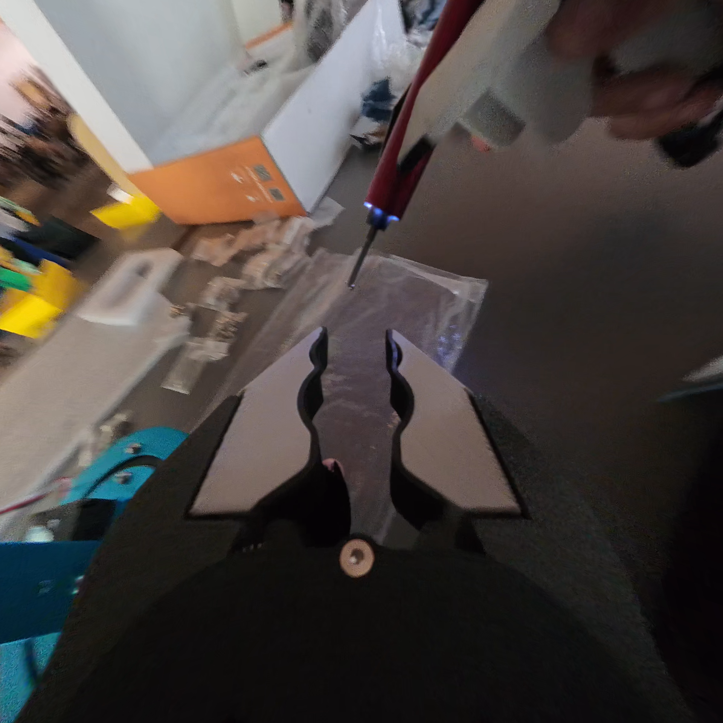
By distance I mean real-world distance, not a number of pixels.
Q: How far would I have to move to get from point (223, 447) to point (312, 409) in a straight line? Use a full sentence.
A: The Euclidean distance from point (223, 447) to point (312, 409) measures 3.2 centimeters.
Q: Estimate the distance from the camera to point (312, 409). Use a full sentence.
A: In this image, the depth of point (312, 409) is roughly 10.2 centimeters.
Q: Could you estimate how far point (530, 134) is from the camera? Use a full sentence.
A: From the lens, point (530, 134) is about 27.1 centimeters away.
